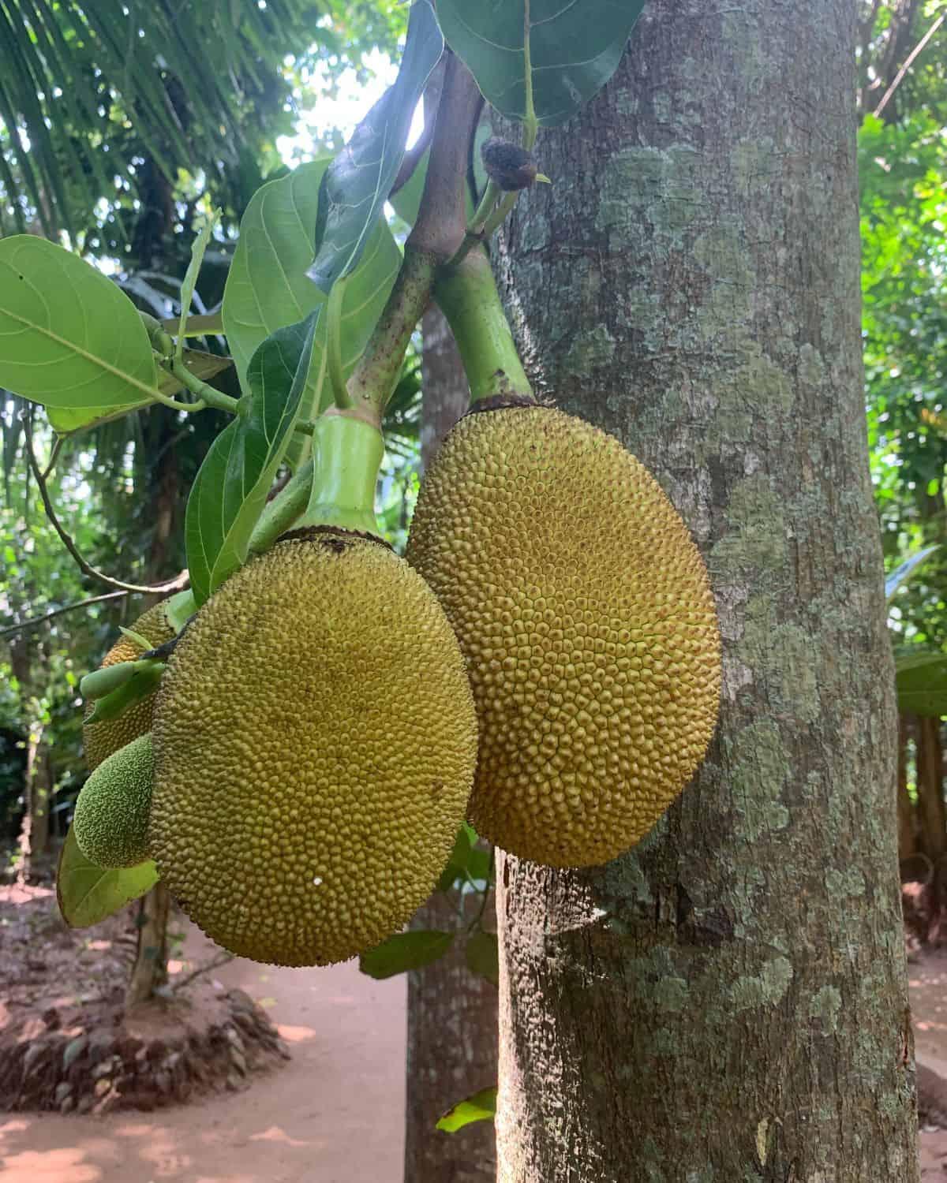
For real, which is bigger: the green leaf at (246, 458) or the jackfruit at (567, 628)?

jackfruit

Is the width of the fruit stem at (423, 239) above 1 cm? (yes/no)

yes

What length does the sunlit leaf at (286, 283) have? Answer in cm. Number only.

22.5

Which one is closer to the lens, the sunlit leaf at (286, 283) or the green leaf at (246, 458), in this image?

green leaf

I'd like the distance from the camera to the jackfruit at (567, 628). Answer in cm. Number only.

89.9

